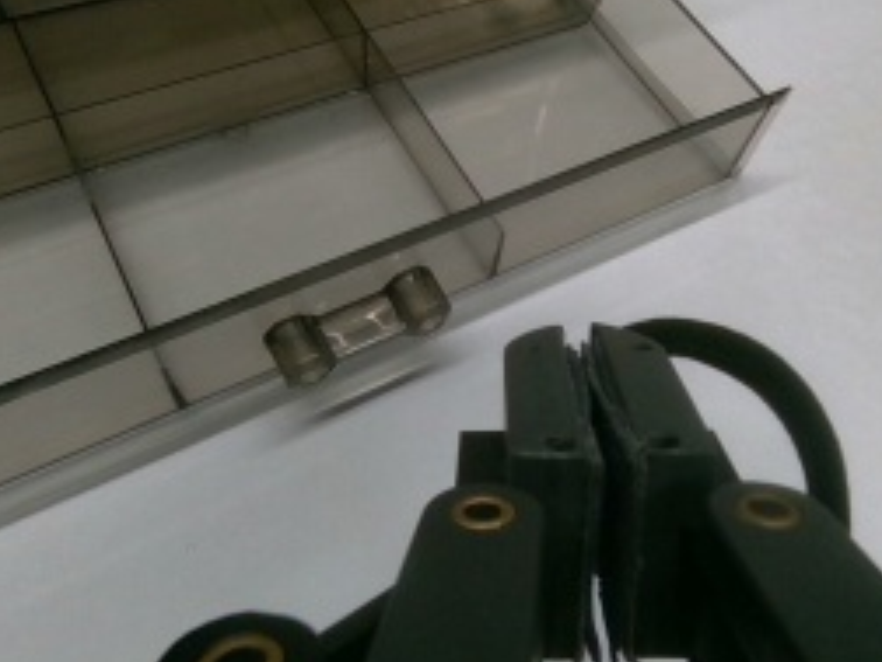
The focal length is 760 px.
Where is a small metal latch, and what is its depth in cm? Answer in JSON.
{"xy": [313, 338], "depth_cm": 14.2}
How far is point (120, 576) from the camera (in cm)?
13.5
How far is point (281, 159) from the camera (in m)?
0.187
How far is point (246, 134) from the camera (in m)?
0.190
